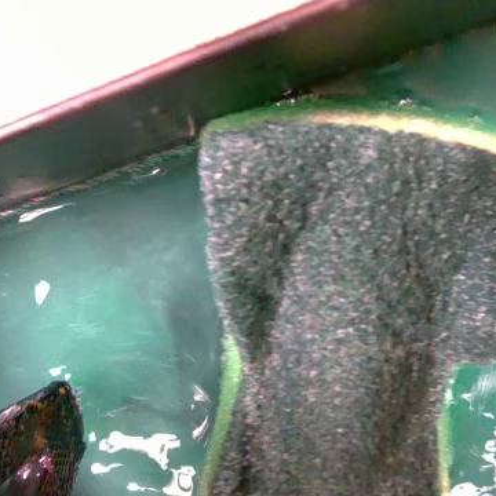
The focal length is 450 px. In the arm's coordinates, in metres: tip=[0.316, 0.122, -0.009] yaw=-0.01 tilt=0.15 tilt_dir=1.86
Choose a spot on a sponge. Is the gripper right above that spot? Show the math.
Sponge: at (411, 229)
Spot straight below the gripper: (299, 408)
Gap right in the image ≈ 0.020 m
Gap up in the image ≈ 0.041 m
Image right, in the arm's axes = (cos(yaw), sin(yaw)) = (cos(-0.01), sin(-0.01)) = (1.000, -0.010)
Image up, in the arm's axes = (-sin(yaw), cos(yaw)) = (0.010, 1.000)
Move = gap right · image right + gap up · image up = 0.020 · (1.000, -0.010) + 0.041 · (0.010, 1.000) = (0.020, 0.041) m
New position = tip + move = (0.316, 0.122) + (0.020, 0.041) = (0.336, 0.163) m
Distance to move = √(0.020² + 0.041²) = 0.046 m
Lined up (within 0.02 m)? 0.046 ≥ 0.02, so no
